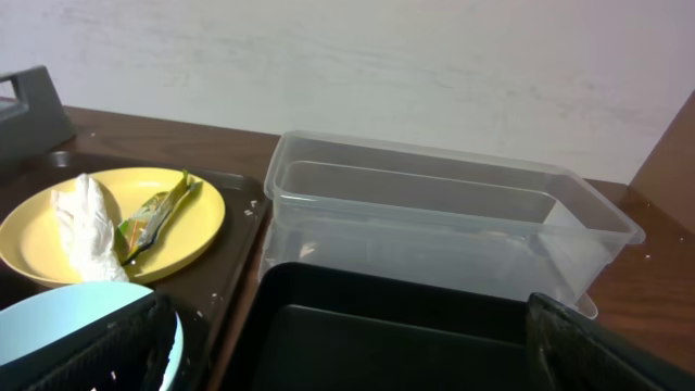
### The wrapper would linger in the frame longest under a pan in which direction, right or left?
left

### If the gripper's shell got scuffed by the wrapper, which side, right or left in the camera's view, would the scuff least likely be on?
right

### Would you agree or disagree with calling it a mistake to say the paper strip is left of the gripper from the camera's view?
disagree

